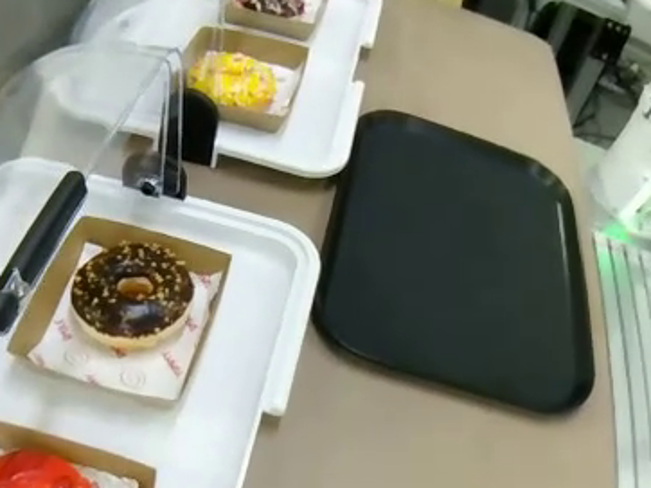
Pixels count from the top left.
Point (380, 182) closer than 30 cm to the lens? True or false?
False.

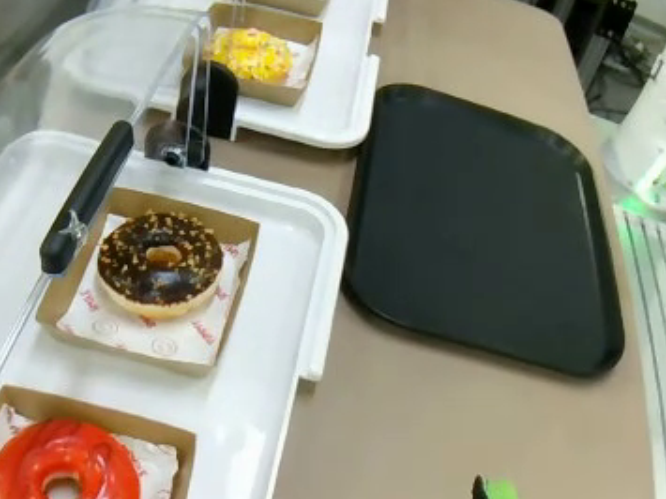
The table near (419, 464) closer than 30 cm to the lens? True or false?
False.

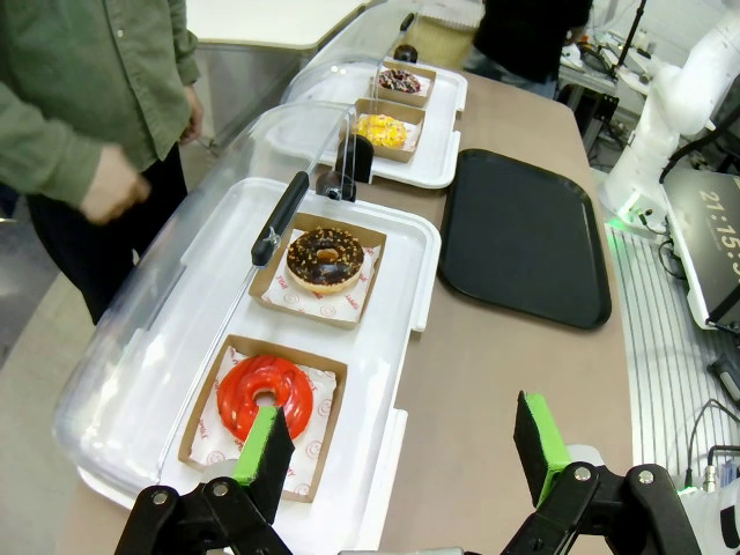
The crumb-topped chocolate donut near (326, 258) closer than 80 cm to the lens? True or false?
True.

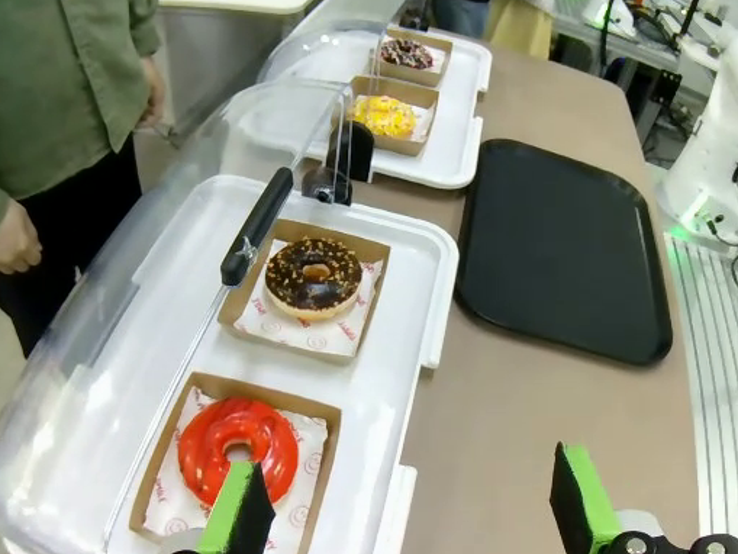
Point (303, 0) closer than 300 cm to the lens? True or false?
True.

